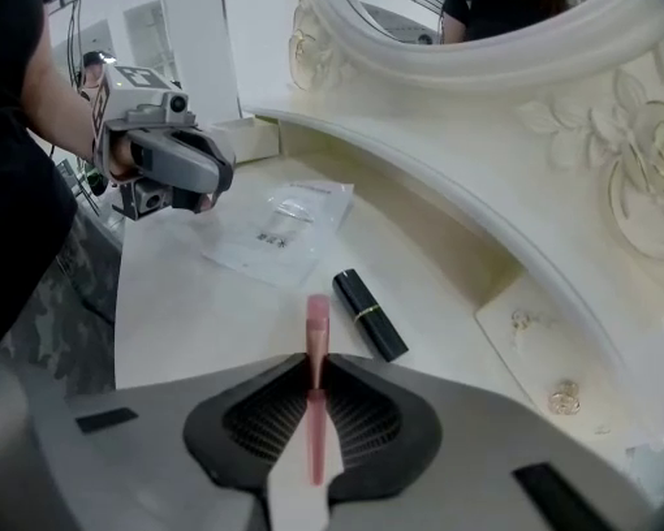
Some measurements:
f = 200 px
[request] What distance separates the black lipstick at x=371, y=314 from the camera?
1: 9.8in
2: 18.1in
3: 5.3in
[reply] 3
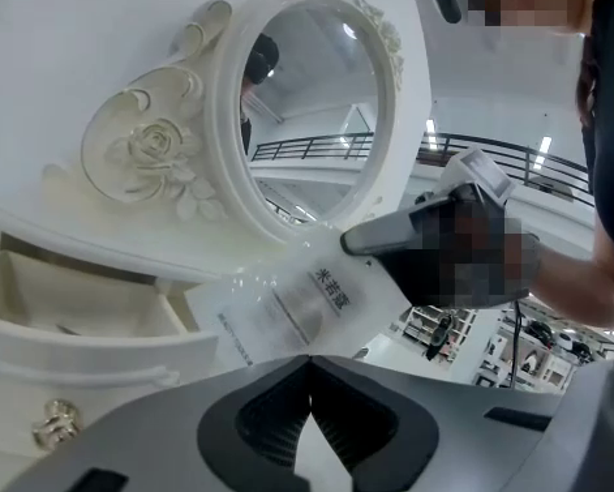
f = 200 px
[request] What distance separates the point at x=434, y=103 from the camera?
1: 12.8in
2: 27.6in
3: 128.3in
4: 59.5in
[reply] 3
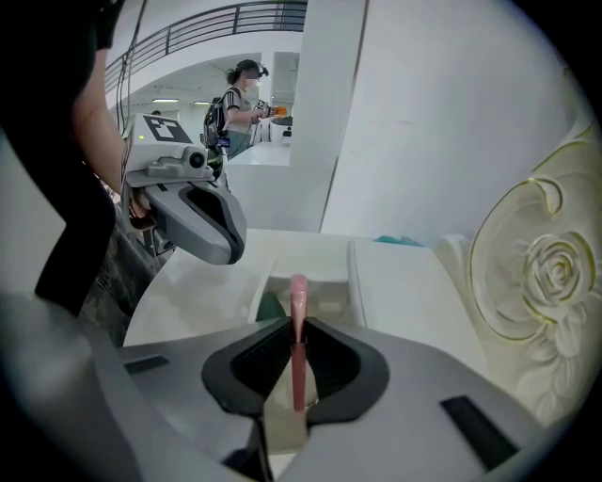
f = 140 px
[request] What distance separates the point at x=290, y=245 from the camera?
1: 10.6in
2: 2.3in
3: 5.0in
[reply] 1
